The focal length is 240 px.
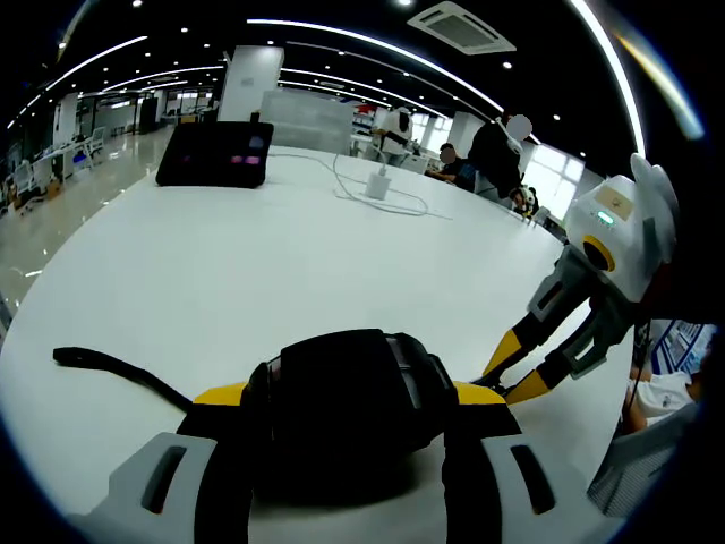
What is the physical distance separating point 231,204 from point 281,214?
0.086m

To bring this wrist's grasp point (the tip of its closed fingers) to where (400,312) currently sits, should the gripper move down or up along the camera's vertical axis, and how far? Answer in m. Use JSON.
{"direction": "up", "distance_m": 0.024}

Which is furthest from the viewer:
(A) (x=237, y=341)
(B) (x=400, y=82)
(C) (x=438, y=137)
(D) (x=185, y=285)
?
(C) (x=438, y=137)

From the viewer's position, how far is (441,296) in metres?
0.272

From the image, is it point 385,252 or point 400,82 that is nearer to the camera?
point 385,252

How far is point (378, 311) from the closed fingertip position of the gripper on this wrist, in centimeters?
11.2

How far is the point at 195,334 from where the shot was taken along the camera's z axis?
0.144 m

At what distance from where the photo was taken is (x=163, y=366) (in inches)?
4.47

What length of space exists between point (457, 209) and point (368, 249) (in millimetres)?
546

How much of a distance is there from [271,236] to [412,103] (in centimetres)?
677.1

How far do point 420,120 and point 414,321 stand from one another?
22.637 feet

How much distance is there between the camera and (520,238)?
728 mm

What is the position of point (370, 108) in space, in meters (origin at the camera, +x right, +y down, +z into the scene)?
(0.347, -4.261, 4.956)

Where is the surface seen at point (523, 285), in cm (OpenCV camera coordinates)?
(32.2, 1.5, 38.2)

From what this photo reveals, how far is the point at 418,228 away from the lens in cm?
43.9

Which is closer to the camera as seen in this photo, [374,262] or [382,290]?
[382,290]

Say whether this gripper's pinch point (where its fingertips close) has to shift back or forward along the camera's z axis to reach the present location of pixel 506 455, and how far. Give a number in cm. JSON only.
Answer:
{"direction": "back", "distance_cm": 7.0}

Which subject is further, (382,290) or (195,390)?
(382,290)

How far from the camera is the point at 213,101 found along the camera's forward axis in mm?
3113

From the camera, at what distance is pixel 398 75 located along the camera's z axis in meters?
3.994

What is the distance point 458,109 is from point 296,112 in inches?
241.68

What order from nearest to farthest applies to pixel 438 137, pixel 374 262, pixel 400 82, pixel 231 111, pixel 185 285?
pixel 185 285 → pixel 374 262 → pixel 231 111 → pixel 400 82 → pixel 438 137

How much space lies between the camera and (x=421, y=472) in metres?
0.108

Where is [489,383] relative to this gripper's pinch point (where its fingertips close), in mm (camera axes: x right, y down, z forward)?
(108, 31, 50)

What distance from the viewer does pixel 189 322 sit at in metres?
0.150

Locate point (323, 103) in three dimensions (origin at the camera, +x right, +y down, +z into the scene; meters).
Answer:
(-0.161, -0.825, 0.916)

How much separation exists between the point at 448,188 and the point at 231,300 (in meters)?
1.142
